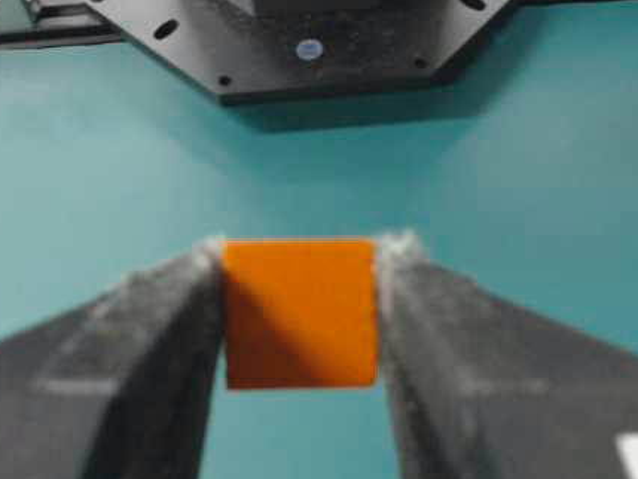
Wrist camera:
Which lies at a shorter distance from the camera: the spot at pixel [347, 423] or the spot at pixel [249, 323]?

The spot at pixel [249, 323]

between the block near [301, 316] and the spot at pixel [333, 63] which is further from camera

The spot at pixel [333, 63]

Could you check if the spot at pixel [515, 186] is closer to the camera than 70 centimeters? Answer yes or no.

Yes

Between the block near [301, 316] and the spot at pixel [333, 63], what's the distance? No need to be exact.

26 centimeters

